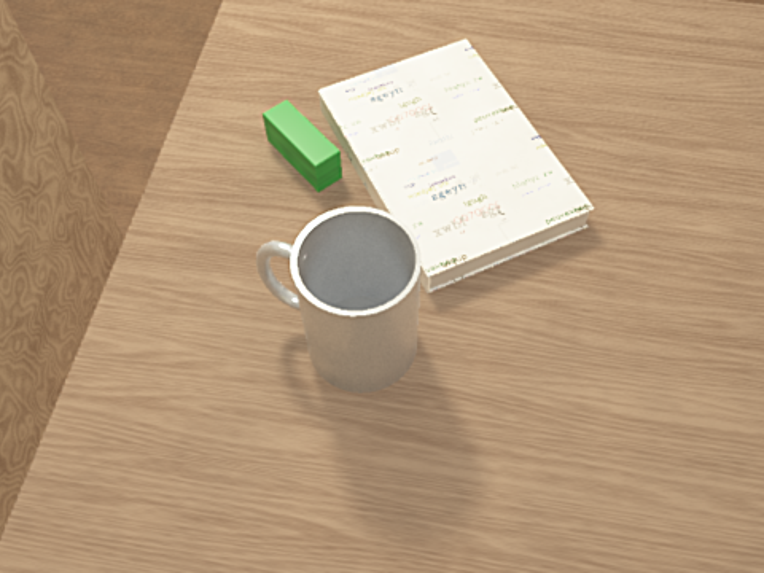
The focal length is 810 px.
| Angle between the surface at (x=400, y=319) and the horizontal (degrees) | 90 deg |
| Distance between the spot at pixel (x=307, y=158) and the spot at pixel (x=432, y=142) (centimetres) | 10.3 cm |
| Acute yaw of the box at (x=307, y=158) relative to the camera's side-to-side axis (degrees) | 51 deg |
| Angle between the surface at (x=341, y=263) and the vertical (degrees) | 0 deg |
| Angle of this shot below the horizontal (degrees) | 59 deg |
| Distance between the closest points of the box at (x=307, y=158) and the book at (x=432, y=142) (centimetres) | 1.3 cm |
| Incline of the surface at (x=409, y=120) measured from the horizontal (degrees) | 0 deg |
